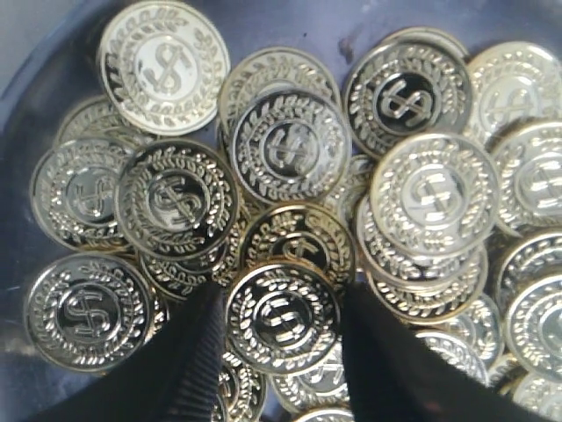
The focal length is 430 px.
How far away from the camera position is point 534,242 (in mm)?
122

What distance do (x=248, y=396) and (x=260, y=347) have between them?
1.8 cm

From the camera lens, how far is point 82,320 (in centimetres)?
12.2

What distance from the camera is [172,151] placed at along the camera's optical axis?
121 millimetres

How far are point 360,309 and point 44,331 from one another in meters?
0.088

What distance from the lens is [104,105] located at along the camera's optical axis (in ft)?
0.386

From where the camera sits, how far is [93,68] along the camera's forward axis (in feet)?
0.377

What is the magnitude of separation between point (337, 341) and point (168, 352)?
5.9 cm

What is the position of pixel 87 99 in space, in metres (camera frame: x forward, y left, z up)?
(0.117, 0.052, 0.025)

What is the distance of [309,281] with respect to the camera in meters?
0.123

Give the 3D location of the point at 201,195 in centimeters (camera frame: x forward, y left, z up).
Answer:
(12.2, 2.2, -0.1)

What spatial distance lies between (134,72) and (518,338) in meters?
0.131

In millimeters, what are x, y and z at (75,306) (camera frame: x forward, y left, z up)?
(121, 57, -31)

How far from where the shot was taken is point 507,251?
125mm

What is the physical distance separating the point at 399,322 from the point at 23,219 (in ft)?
0.339

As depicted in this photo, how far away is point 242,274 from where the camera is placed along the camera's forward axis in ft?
0.401

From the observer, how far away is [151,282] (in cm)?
12.5

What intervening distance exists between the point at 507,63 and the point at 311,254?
0.246 ft
